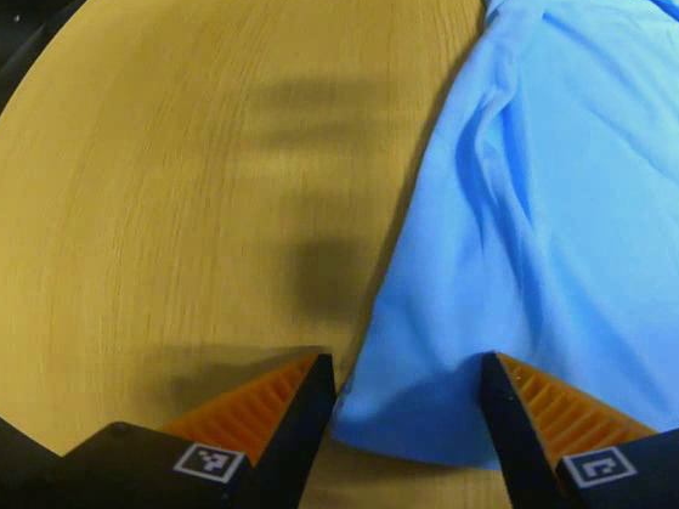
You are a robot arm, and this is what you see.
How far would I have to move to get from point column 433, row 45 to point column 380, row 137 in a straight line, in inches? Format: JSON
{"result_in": 3.2}
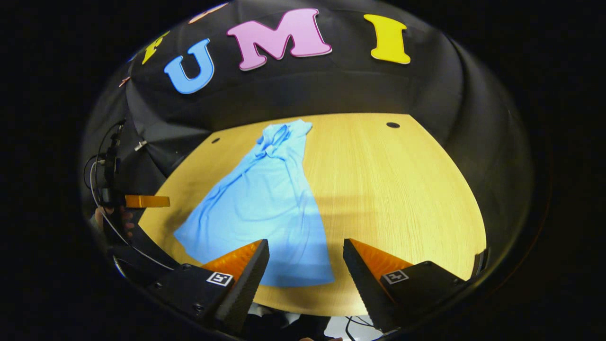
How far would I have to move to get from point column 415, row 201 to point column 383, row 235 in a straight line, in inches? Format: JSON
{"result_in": 4.3}
